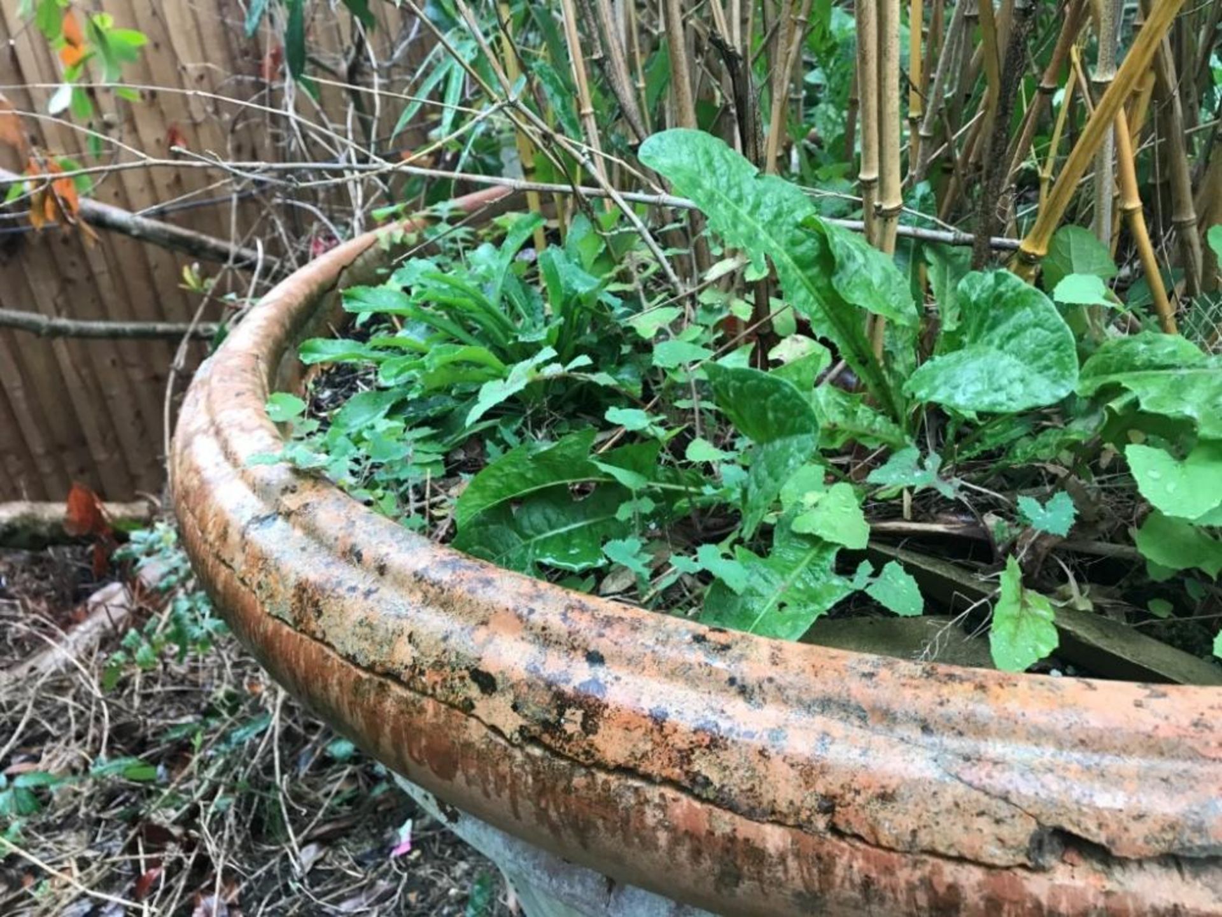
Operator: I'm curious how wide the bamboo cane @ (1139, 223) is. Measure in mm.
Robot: 11 millimeters
